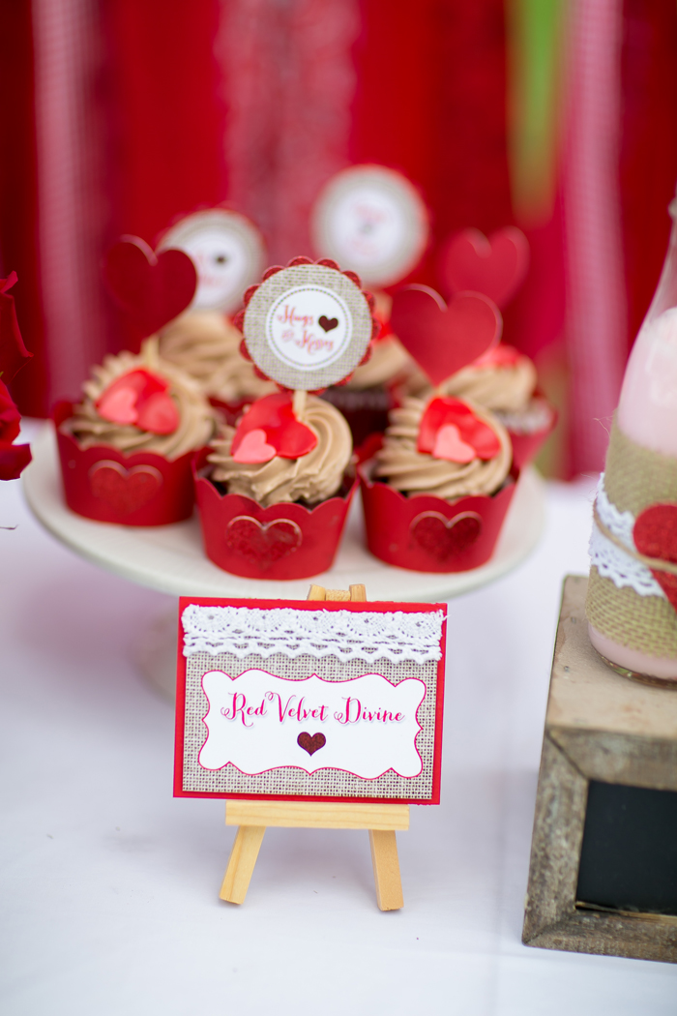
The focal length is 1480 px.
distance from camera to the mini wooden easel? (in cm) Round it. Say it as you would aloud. fifty-seven centimetres
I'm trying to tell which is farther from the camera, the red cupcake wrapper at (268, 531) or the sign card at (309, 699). the red cupcake wrapper
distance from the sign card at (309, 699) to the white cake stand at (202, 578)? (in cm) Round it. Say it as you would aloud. eleven centimetres
